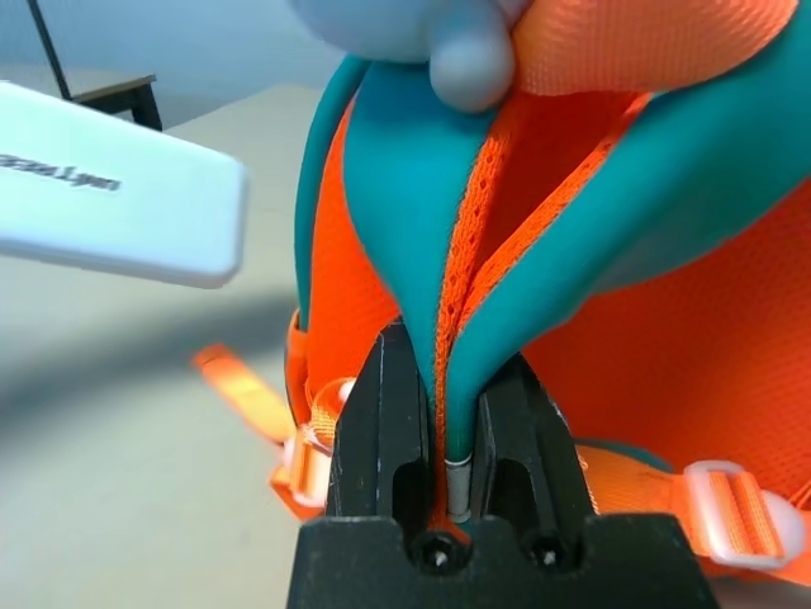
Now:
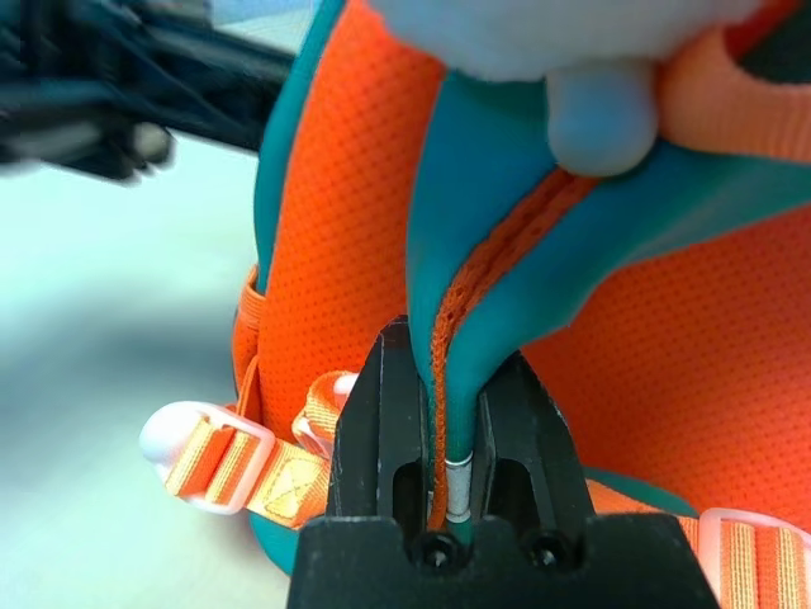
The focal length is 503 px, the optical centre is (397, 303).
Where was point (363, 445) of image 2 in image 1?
on the gripper
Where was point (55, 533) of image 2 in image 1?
out of view
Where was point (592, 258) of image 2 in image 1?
on the gripper
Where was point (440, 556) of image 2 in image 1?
on the gripper
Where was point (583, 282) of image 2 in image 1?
on the gripper
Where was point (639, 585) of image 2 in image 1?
on the gripper
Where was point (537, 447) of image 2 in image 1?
on the gripper
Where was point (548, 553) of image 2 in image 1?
on the gripper
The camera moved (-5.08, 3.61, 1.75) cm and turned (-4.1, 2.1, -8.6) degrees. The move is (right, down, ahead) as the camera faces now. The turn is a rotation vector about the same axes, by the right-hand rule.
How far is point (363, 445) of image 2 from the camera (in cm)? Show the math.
Same point in image 1: it moves with the camera, so can't triangulate
Depth by eye ≈ 8.1 cm
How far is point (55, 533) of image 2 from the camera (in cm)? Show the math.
Same point in image 1: out of view, so can't triangulate
Depth by eye ≈ 18.5 cm
